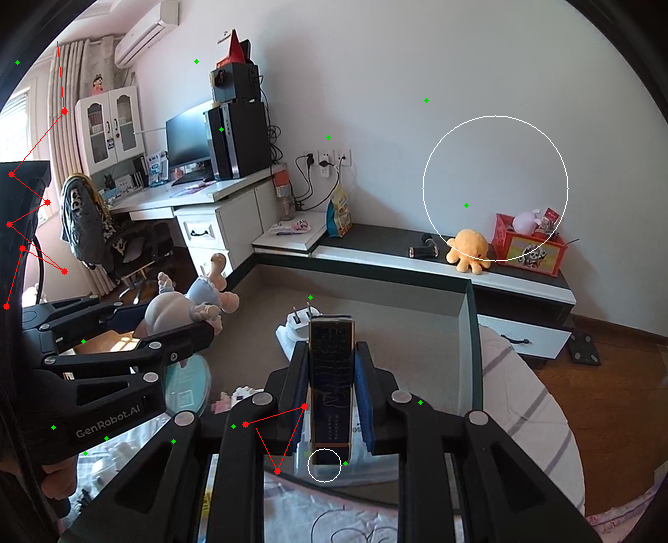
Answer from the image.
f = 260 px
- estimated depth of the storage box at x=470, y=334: 8.4 inches
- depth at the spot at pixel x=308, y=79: 37.6 inches
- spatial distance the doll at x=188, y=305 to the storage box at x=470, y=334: 9.2 inches
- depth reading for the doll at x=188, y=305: 5.8 inches
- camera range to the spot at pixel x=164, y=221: 69.6 inches
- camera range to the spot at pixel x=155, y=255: 55.7 inches
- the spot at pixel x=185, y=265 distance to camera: 74.4 inches
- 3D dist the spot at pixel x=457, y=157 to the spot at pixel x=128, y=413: 49.4 inches
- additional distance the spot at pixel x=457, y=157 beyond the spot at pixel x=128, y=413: 34.4 inches
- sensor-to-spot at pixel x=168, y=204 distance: 39.8 inches
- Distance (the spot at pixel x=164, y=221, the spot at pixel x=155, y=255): 20.8 inches
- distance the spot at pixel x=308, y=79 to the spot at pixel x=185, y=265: 65.3 inches
